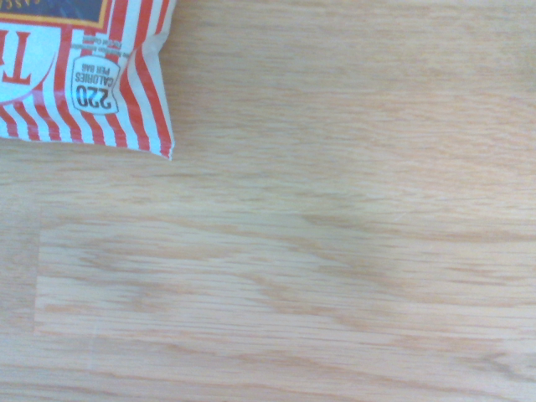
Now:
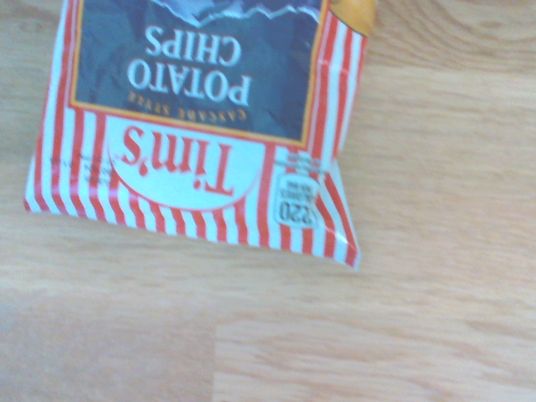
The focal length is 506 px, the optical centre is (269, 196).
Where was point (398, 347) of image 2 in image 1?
[233, 247]
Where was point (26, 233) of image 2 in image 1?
out of view
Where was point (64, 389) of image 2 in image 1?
out of view
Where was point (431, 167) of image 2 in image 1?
[271, 62]
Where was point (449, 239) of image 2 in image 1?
[288, 136]
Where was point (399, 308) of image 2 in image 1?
[235, 207]
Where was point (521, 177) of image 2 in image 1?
[363, 70]
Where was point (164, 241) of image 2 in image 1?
out of view
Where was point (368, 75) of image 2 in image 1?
out of view
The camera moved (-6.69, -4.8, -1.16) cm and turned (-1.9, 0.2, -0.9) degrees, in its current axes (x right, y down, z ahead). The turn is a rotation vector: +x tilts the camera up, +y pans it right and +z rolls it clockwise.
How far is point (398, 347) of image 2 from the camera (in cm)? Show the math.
Same point in image 1: (233, 247)
Lens distortion: small
Corrected for the turn = (233, 247) rotated by (1.9, -0.2, 0.9) degrees = (231, 230)
Parallax in x = 231 - 398 = -167 px
Pixels from centre = 231 - 269 = -38 px
Depth = (focal length · move right - pixels from centre · move ahead) / parallax = (506 · (-6.69) - (-38) · (-1.16)) / (-167) = (-3385.14 - 44.08) / (-167) = -3429.22 / (-167) = 20.5 cm
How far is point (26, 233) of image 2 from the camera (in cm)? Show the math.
Same point in image 1: out of view, so can't triangulate
Depth by eye ≈ 21.3 cm
